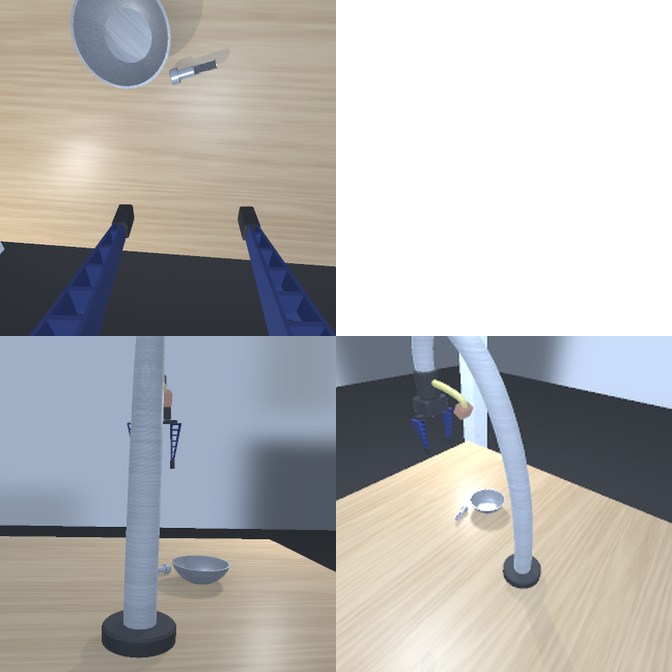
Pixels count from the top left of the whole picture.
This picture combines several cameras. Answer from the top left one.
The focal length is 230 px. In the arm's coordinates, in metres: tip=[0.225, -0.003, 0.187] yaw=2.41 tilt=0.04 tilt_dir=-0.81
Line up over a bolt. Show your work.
Bolt: pixel (190, 71)
Where the gripper would land: (193, 114)
Offset right in the image ≈ -0.005 m
Offset up in the image ≈ 0.058 m
Image right, in the arm's axes = (cos(yaw), sin(yaw)) = (cos(2.41), sin(2.41)) = (-0.744, 0.668)
Image up, in the arm's axes = (-sin(yaw), cos(yaw)) = (-0.668, -0.744)
Move = offset right · image right + offset up · image up = -0.005 · (-0.744, 0.668) + 0.058 · (-0.668, -0.744) = (-0.035, -0.046) m
Goal = tip + move = (0.225, -0.003) + (-0.035, -0.046) = (0.190, -0.049) m
Length of the move = √((-0.035)² + (-0.046)²) = 0.058 m
Lined up before moving (within 0.02 m)? 0.058 ≥ 0.02, so no
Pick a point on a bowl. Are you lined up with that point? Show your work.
Bowl: pixel (121, 32)
Where the gripper would land: (193, 114)
Offset right in the image ≈ -0.088 m
Offset up in the image ≈ 0.100 m
Image right, in the arm's axes = (cos(yaw), sin(yaw)) = (cos(2.41), sin(2.41)) = (-0.744, 0.668)
Image up, in the arm's axes = (-sin(yaw), cos(yaw)) = (-0.668, -0.744)
Move = offset right · image right + offset up · image up = -0.088 · (-0.744, 0.668) + 0.100 · (-0.668, -0.744) = (-0.001, -0.133) m
Goal = tip + move = (0.225, -0.003) + (-0.001, -0.133) = (0.224, -0.136) m
Length of the move = √((-0.001)² + (-0.133)²) = 0.133 m
Lined up (within 0.02 m)? 0.133 ≥ 0.02, so no
